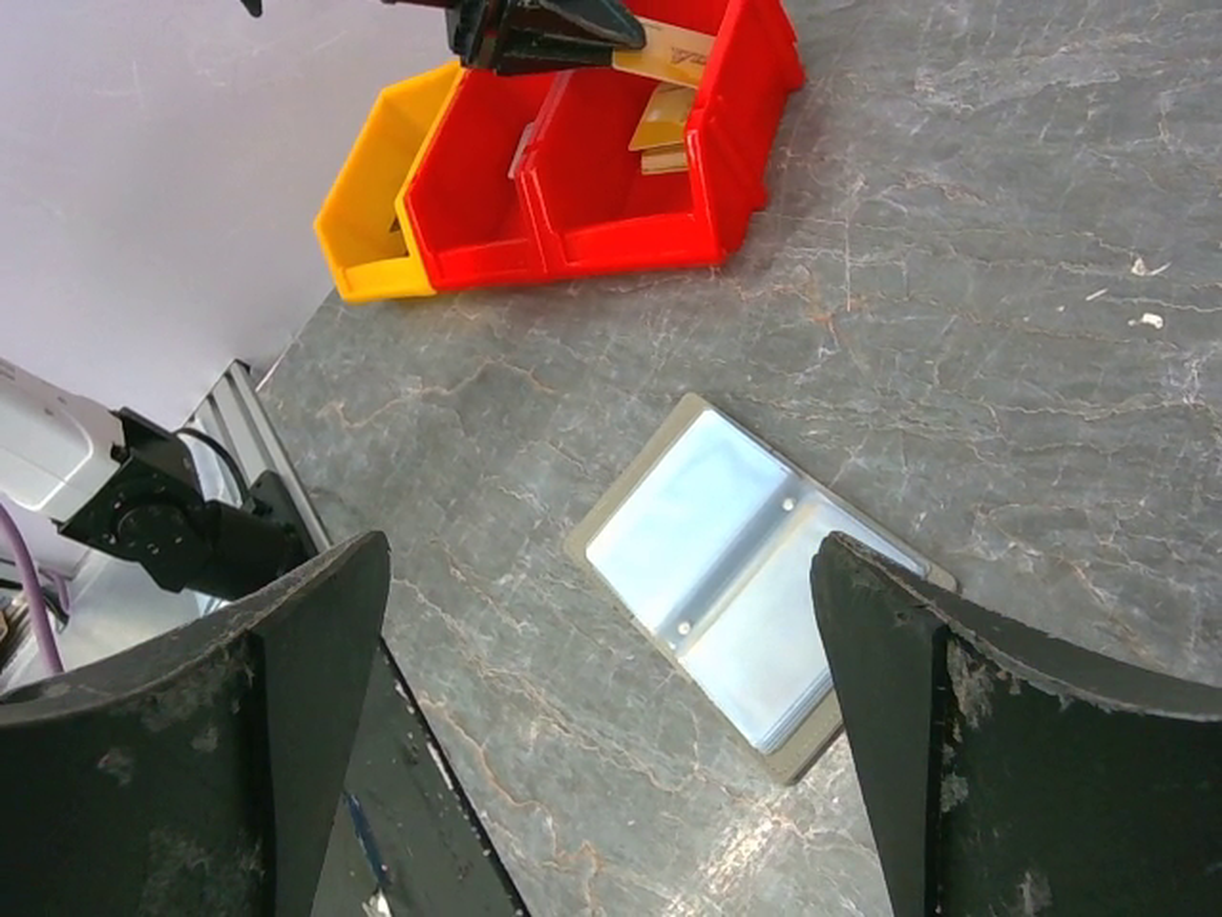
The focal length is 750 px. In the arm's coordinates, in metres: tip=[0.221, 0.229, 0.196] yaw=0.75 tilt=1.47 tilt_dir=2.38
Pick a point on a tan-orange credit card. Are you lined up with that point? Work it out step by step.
Tan-orange credit card: pixel (676, 52)
Where the gripper would land if it went straight down: (865, 724)
Error right in the image: about -0.014 m
Error up in the image: about 0.362 m
Image right, in the arm's axes = (cos(yaw), sin(yaw)) = (cos(0.75), sin(0.75)) = (0.732, 0.682)
Image up, in the arm's axes = (-sin(yaw), cos(yaw)) = (-0.682, 0.732)
Move = error right * image right + error up * image up = -0.014 * (0.732, 0.682) + 0.362 * (-0.682, 0.732) = (-0.257, 0.255) m
Target = tip + move = (0.221, 0.229) + (-0.257, 0.255) = (-0.036, 0.484) m
Length of the move = sqrt((-0.257)^2 + 0.255^2) = 0.362 m
Lined up (within 0.02 m)? 0.362 >= 0.02, so no
